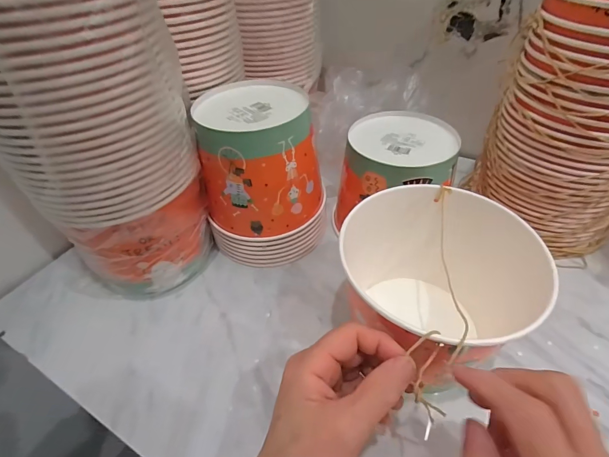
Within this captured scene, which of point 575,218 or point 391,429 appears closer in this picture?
point 391,429

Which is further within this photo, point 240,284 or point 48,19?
point 240,284

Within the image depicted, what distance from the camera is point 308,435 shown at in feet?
0.65

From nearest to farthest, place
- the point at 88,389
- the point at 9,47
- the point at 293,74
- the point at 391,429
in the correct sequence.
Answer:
the point at 9,47
the point at 391,429
the point at 88,389
the point at 293,74

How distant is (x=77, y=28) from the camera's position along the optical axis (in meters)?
0.21

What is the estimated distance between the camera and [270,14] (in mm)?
458

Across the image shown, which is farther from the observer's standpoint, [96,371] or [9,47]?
[96,371]

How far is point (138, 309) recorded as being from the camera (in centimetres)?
40.8

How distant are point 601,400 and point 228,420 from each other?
0.34 m

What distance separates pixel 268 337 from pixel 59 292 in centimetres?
28.4

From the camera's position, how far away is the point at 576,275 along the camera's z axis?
1.323 ft

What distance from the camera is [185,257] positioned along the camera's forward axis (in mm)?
401

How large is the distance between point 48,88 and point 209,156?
0.517 feet

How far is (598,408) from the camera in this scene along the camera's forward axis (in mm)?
304

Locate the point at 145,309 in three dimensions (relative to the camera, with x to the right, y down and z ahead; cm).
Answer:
(-19.3, 9.8, 40.9)

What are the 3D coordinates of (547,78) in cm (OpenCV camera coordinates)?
(24.1, -14.9, 33.4)

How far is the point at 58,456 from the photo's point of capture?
0.61 m

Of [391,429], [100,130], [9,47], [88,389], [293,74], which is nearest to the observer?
[9,47]

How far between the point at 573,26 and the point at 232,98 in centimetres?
34.2

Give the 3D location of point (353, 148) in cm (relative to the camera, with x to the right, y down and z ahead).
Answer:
(5.7, -9.2, 39.1)

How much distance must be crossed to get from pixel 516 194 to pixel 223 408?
1.335ft

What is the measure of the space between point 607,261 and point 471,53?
339mm

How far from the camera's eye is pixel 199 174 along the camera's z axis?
1.228 ft
